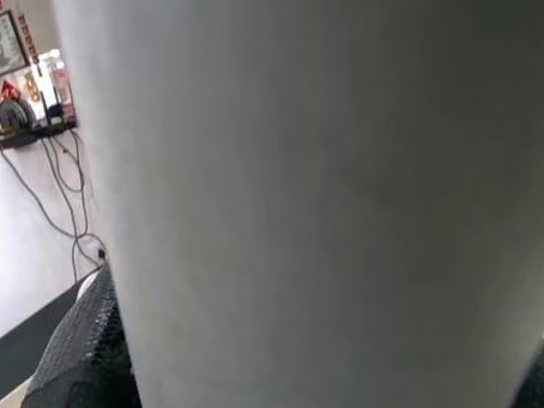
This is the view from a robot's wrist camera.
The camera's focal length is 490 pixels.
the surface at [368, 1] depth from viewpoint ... 2.0 inches.
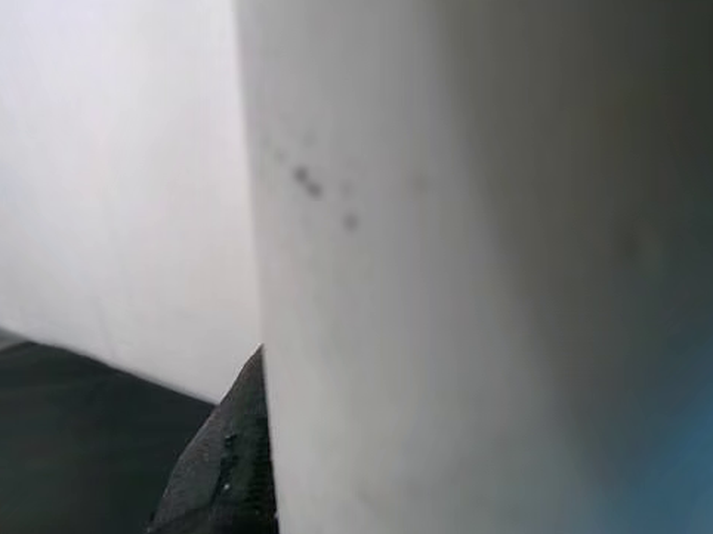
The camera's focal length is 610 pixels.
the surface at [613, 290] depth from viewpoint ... 3.4 inches.
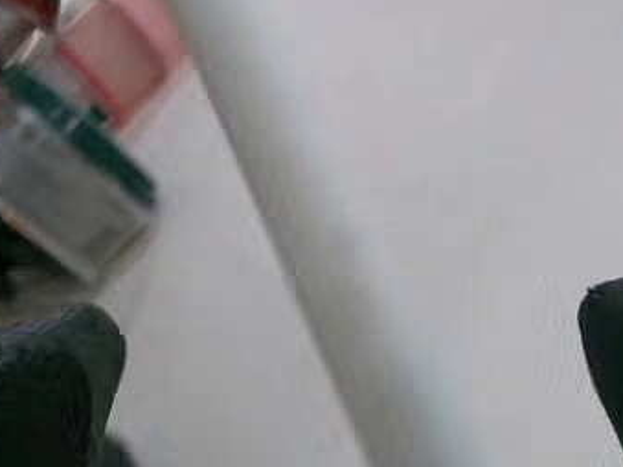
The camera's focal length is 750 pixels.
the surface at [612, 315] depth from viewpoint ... 3.6 inches.
